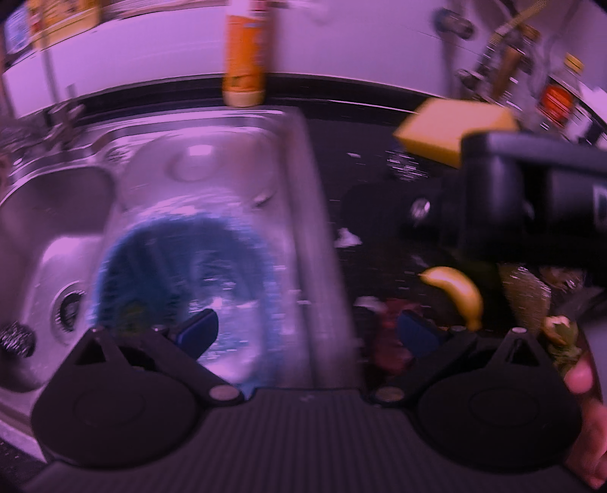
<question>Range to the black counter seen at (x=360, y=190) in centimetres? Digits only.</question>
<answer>30.5</answer>
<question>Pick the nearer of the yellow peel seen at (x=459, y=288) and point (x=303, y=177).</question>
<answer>yellow peel seen at (x=459, y=288)</answer>
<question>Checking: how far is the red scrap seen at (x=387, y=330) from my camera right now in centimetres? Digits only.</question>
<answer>20.2</answer>
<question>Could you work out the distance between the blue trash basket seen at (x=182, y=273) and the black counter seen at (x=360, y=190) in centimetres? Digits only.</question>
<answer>22.7</answer>
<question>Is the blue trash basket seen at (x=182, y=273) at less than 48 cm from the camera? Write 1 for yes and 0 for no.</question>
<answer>1</answer>
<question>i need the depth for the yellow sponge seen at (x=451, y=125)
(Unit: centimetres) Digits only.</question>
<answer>22.2</answer>
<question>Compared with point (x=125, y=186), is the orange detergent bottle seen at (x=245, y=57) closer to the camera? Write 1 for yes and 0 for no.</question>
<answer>0</answer>
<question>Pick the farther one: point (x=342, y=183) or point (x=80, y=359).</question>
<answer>point (x=342, y=183)</answer>
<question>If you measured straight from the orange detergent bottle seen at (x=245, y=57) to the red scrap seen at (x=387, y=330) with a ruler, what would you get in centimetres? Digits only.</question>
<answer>37.7</answer>
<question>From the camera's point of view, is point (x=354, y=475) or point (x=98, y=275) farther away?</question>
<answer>point (x=98, y=275)</answer>
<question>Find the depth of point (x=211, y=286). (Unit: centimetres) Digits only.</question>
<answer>34.5</answer>
